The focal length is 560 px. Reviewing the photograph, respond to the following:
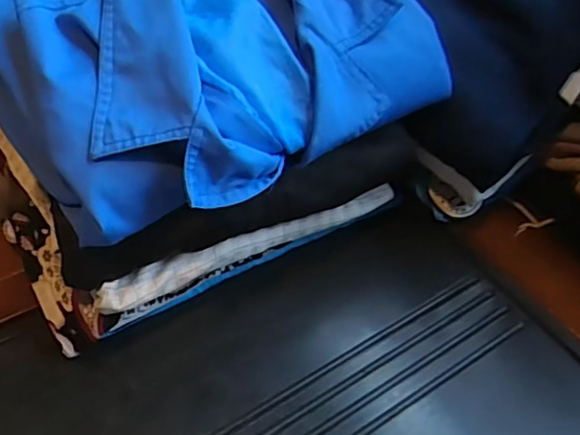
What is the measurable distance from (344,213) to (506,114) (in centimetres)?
15.3

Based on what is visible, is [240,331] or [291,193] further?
[240,331]

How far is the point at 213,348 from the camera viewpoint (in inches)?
18.56

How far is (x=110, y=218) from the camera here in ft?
1.091

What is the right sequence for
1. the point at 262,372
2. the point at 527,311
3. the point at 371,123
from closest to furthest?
the point at 371,123 < the point at 262,372 < the point at 527,311

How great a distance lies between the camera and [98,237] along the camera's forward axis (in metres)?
0.338

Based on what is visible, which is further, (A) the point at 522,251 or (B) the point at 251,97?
(A) the point at 522,251

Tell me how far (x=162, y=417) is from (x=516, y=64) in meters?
0.396

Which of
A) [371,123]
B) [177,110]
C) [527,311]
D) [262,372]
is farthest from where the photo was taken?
[527,311]

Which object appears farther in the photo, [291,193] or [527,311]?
[527,311]

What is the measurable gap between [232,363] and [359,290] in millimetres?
139

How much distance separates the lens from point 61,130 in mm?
331

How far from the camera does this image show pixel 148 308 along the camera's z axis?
43.4 cm

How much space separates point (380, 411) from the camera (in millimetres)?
440

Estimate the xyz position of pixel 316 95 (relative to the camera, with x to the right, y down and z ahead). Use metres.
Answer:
(0.017, -0.082, 0.375)

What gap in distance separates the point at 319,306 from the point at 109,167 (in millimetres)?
257

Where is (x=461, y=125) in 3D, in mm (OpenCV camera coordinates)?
(143, -78, 482)

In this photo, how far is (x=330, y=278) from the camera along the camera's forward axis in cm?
53.4

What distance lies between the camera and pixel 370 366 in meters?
0.462

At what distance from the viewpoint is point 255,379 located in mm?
455

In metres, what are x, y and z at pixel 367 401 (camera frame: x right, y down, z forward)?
(0.059, 0.141, 0.442)

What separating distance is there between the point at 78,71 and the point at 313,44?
6.09 inches

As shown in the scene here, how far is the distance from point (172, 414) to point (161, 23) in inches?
11.08
